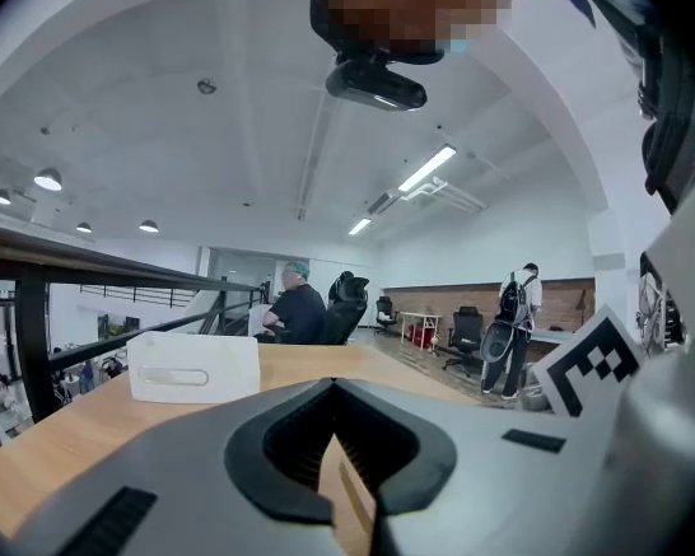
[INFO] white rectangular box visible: yes
